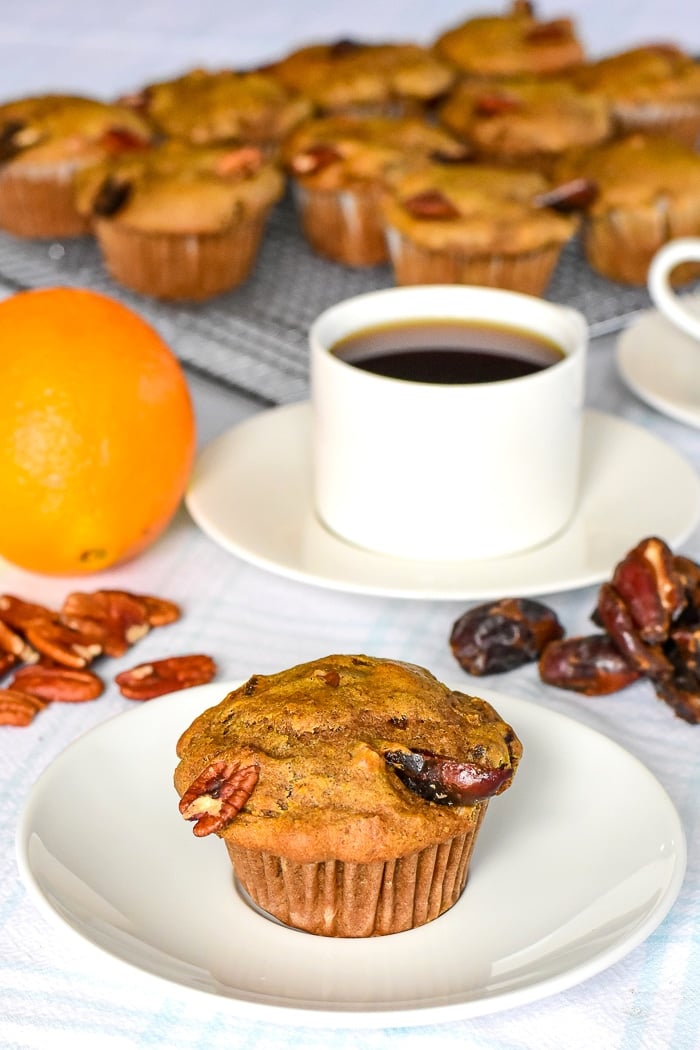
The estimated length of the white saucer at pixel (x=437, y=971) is 5.8 inches.
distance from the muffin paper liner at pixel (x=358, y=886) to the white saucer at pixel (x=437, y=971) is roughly 1.0 inches
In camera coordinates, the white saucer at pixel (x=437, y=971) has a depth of 18.2 inches.
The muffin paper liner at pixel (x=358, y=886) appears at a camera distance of 18.6 inches.
